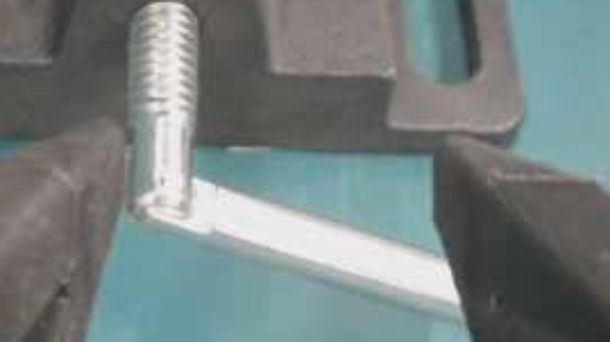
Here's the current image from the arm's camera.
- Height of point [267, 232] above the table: 1.7 in
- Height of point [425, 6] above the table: 0.0 in
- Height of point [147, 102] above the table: 2.0 in
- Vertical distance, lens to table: 10.4 in
